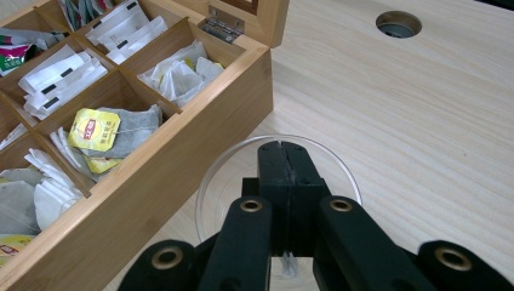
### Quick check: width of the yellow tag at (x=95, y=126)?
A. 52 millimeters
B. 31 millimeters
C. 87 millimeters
B

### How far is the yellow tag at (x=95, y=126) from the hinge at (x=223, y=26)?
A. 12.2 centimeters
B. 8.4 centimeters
A

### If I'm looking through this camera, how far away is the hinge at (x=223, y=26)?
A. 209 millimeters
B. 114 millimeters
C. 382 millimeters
A

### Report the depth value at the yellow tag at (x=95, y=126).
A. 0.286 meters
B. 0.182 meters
B

